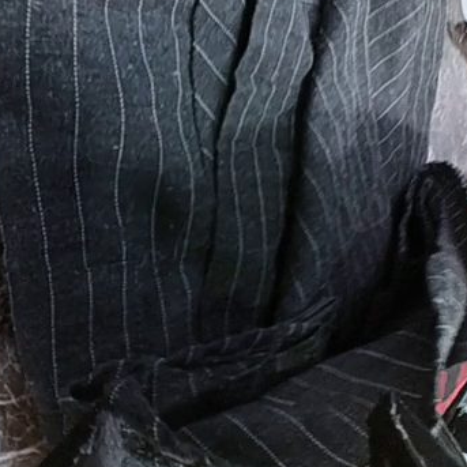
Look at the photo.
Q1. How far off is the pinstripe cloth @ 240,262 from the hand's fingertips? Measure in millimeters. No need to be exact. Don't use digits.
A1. sixty-eight millimetres

